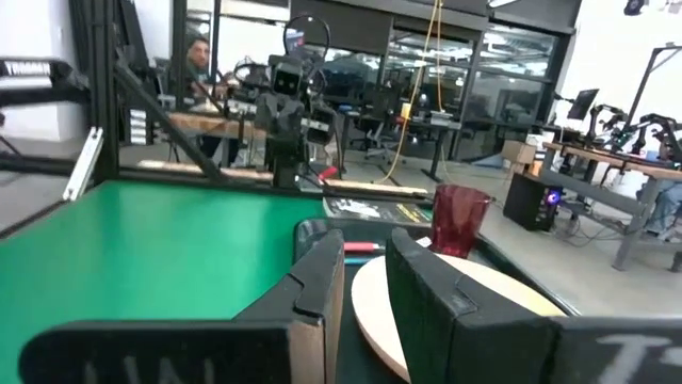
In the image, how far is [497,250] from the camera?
0.60 m

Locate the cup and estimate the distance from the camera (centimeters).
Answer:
[459, 218], 53.5 centimeters

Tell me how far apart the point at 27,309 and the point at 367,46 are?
15.671ft

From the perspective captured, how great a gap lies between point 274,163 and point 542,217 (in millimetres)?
3559

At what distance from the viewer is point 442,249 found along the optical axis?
0.56 meters

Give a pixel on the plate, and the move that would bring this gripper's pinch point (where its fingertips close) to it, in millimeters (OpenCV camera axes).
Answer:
[375, 307], offset (29, 107, 267)

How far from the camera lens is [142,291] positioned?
38.6 cm

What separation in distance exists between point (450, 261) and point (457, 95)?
5039mm

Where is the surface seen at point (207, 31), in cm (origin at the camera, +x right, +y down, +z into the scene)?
(-148.9, -181.0, 389.9)

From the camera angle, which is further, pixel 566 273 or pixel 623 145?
pixel 623 145

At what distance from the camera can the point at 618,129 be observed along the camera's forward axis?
3.42m

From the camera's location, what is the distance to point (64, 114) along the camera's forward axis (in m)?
3.64

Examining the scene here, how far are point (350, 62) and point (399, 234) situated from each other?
15.907ft

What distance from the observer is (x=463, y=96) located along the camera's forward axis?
16.557ft

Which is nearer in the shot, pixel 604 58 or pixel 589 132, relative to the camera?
pixel 589 132

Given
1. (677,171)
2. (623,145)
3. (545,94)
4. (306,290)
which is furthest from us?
(545,94)

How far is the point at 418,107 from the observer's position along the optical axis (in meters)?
4.93

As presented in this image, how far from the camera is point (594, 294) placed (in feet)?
8.05

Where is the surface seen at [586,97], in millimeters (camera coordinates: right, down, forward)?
(2837, -1076, 3931)
